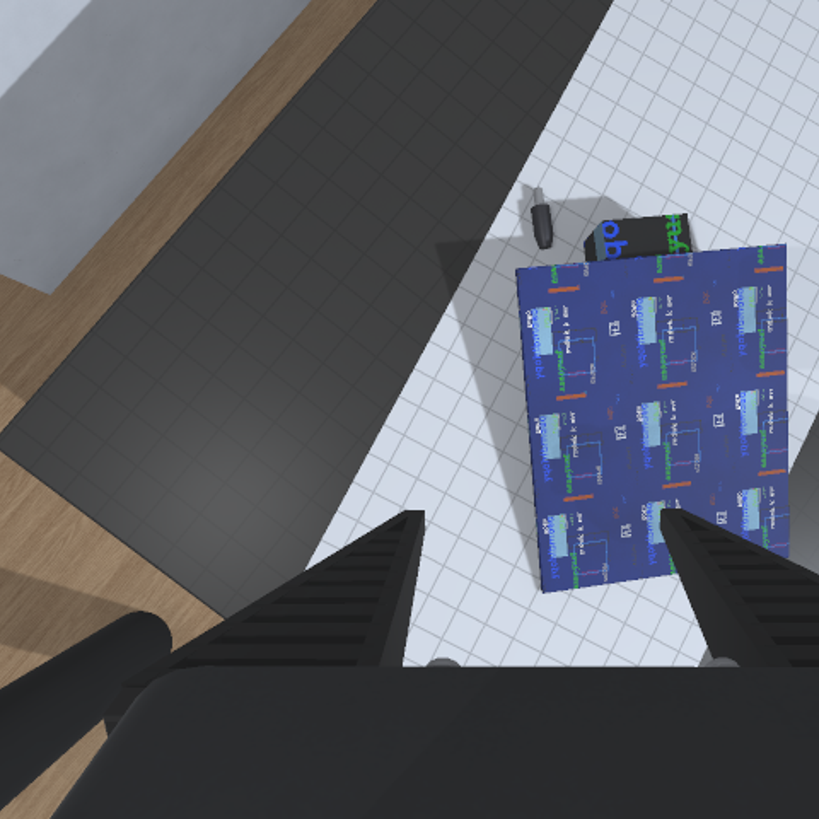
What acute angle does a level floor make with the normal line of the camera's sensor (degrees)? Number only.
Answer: 87
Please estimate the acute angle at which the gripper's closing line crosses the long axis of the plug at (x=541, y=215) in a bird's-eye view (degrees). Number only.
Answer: 83
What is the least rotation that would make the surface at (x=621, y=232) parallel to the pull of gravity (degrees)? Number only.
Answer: 90
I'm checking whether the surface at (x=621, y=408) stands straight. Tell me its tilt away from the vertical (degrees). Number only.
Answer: 77
